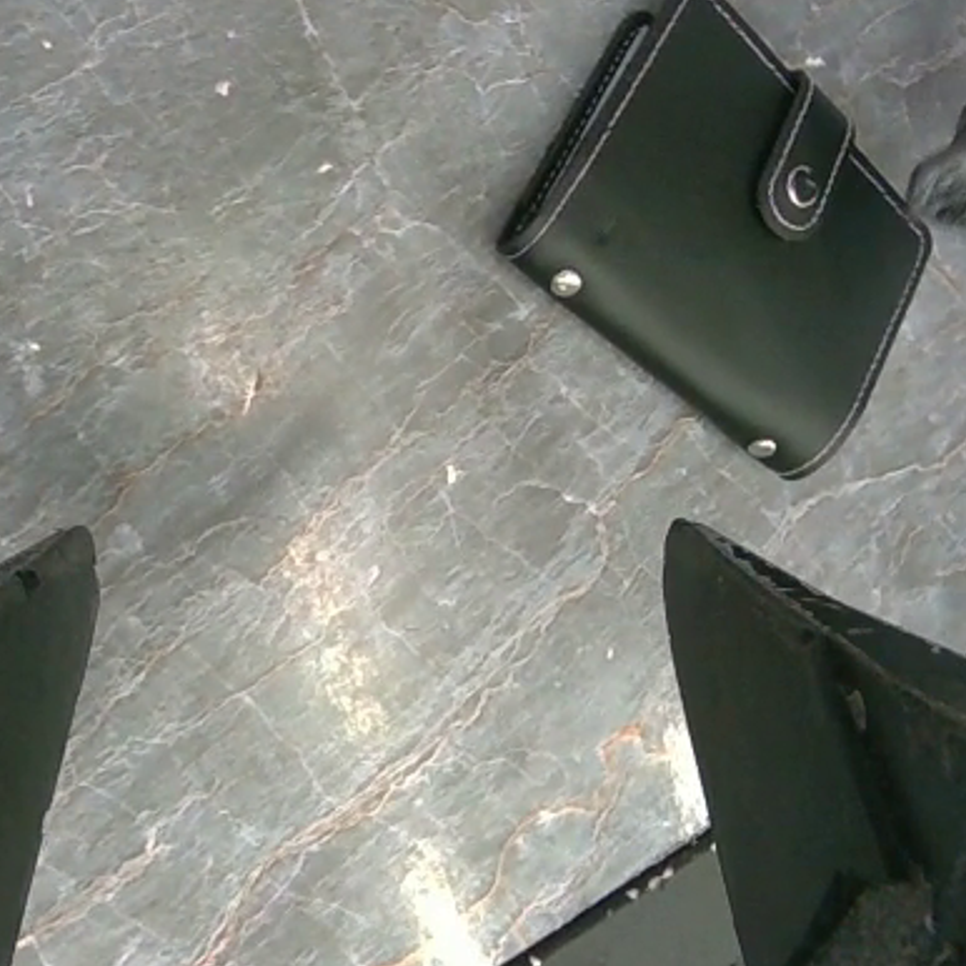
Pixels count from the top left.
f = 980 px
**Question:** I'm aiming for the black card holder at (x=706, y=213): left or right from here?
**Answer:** right

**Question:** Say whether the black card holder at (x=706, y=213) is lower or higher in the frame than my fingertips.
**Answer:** higher

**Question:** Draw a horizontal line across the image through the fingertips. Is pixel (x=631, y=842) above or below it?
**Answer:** below

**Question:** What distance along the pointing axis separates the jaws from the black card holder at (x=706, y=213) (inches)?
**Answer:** 4.2

